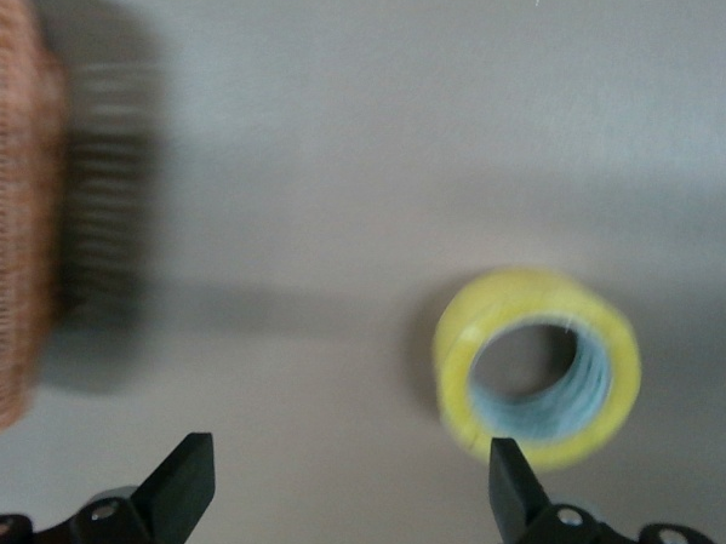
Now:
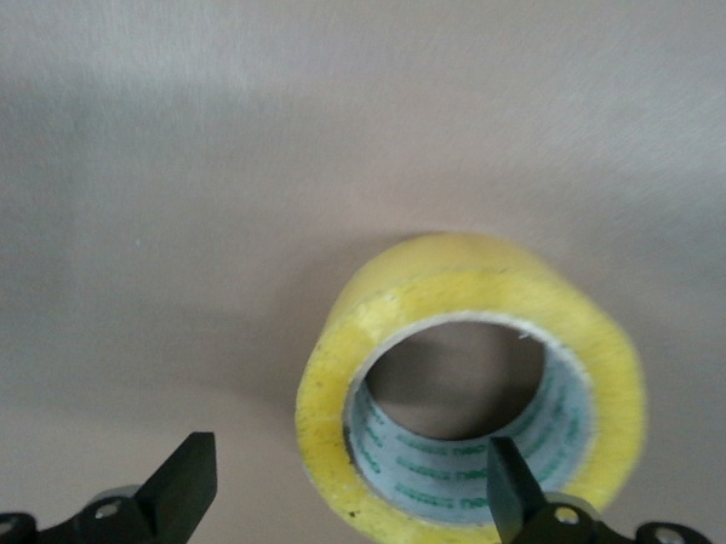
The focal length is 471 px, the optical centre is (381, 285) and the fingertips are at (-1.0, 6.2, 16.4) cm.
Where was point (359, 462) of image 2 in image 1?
[476, 421]
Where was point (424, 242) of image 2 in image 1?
[497, 275]
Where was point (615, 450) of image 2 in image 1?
[622, 393]
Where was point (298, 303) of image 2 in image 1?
[421, 325]
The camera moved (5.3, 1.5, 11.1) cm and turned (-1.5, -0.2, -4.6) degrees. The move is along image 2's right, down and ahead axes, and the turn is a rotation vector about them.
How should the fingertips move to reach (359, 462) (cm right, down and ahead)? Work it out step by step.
Match in image 1: (476, 421)
Lens distortion: small
Corrected for the turn = (476, 421) rotated by (1.5, 0.2, 4.6) degrees = (466, 415)
Disparity in x = 466 - 359 = 107 px
Pixels from centre = 466 - 381 = 85 px
Depth = (focal length * move right - pixels from centre * move ahead) / disparity = (471 * 5.3 - 85 * 11.1) / 107 = (2496.3 - 943.5) / 107 = 1552.8 / 107 = 14.5 cm
Right of the camera = (x - centre x) * depth / focal length = (359 - 381) * 14.5 / 471 = -0.7 cm
Down from the camera = (y - centre y) * depth / focal length = (462 - 285) * 14.5 / 471 = 5.4 cm
From the fingertips = (right, down, depth) - fingertips = (-0.7, 5.4, 14.5) - (-1.0, 6.2, 16.4) = (0.3, -0.8, -1.9) cm
Is that point where the fingertips would close? yes
